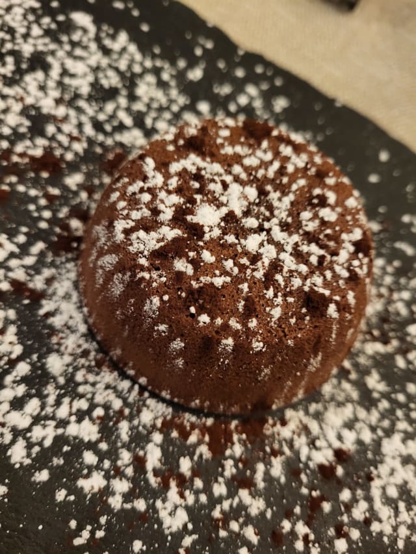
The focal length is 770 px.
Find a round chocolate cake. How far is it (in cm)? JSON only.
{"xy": [228, 266], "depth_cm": 19.6}
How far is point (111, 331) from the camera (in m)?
0.21
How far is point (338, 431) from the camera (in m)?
0.22
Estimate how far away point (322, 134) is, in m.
0.26
